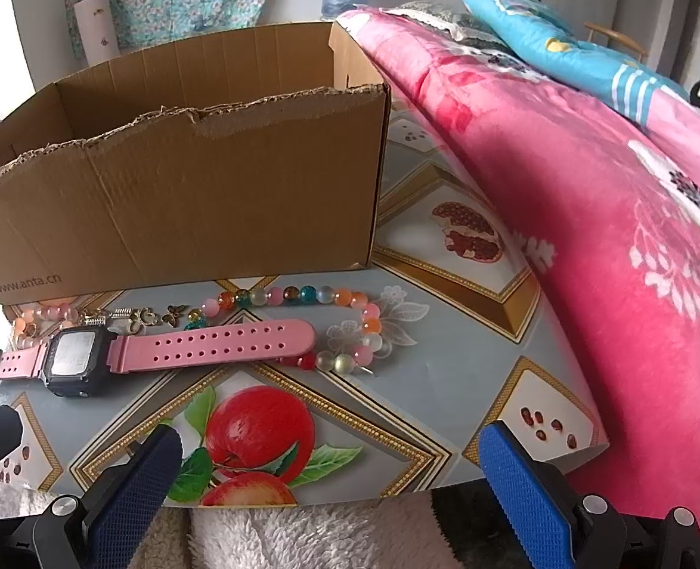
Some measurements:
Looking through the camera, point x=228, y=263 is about 0.185 meters away.
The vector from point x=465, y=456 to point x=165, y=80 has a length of 0.383 meters.
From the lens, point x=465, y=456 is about 0.139 meters away.
